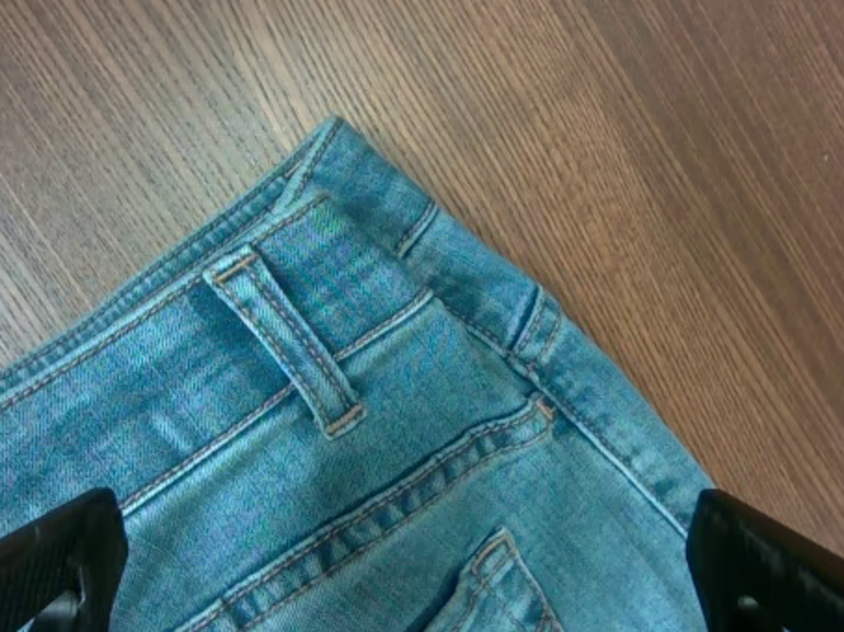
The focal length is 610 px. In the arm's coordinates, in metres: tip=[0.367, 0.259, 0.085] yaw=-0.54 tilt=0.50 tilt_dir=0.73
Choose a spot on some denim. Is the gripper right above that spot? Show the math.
Denim: pixel (393, 465)
Going straight down, the gripper lands at: (362, 422)
Gap right in the picture ≈ 0.010 m
Gap up in the picture ≈ -0.014 m
Picture right, in the arm's axes = (cos(yaw), sin(yaw)) = (cos(-0.54), sin(-0.54)) = (0.858, -0.514)
Picture up, in the arm's axes = (-sin(yaw), cos(yaw)) = (0.514, 0.858)
Move = gap right × picture right + gap up × picture up = 0.010 × (0.858, -0.514) + (-0.014) × (0.514, 0.858) = (0.001, -0.017) m
New position = tip + move = (0.367, 0.259) + (0.001, -0.017) = (0.368, 0.242) m
Distance to move = √(0.001² + (-0.017)²) = 0.017 m
Lined up (within 0.02 m)? 0.017 < 0.02, so yes
